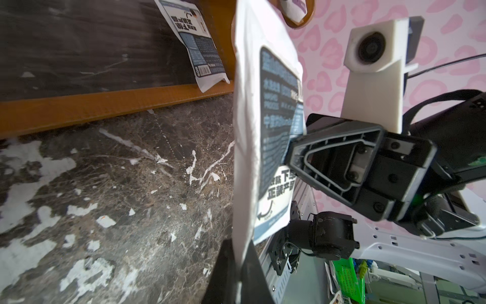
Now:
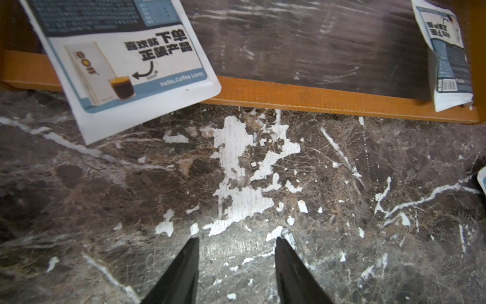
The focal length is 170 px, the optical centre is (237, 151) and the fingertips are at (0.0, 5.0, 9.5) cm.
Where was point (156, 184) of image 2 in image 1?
out of view
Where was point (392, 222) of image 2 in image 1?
[206, 183]
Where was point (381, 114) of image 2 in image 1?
[162, 104]
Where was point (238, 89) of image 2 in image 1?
out of view
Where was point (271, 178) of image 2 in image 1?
[34, 217]
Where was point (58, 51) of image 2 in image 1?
out of view
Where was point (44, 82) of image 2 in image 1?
out of view
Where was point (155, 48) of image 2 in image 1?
out of view
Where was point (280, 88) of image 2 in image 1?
out of view
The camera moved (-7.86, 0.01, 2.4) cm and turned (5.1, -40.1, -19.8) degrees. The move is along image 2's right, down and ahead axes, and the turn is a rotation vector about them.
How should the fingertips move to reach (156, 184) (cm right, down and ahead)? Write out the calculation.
Match in image 1: out of view, so can't triangulate
Depth ~ 14.4 cm
Right of the camera ~ -6.8 cm
Down from the camera ~ 2.6 cm
Offset = (right, down, depth) - fingertips = (-6.8, 2.6, 14.4) - (0.0, 5.0, 9.5) = (-6.8, -2.4, 4.9) cm
Is that point where the fingertips would close? no
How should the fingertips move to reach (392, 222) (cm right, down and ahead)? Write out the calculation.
Match in image 1: (206, 183)
Lens distortion: small
Corrected for the turn = (206, 183) rotated by (-5.1, 40.1, 19.8) degrees = (318, 212)
Parallax in x = 318 - 392 = -74 px
Pixels from centre = 318 - 237 = 81 px
Depth = (focal length * move right - pixels from centre * move ahead) / parallax = (170 * (-7.86) - 81 * 2.4) / (-74) = (-1336.2 - 194.4) / (-74) = -1530.6 / (-74) = 20.7 cm
Right of the camera ~ 19.0 cm
Down from the camera ~ 8.0 cm
Offset = (right, down, depth) - fingertips = (19.0, 8.0, 20.7) - (0.0, 5.0, 9.5) = (19.0, 3.0, 11.2) cm
Is that point where the fingertips would close? no
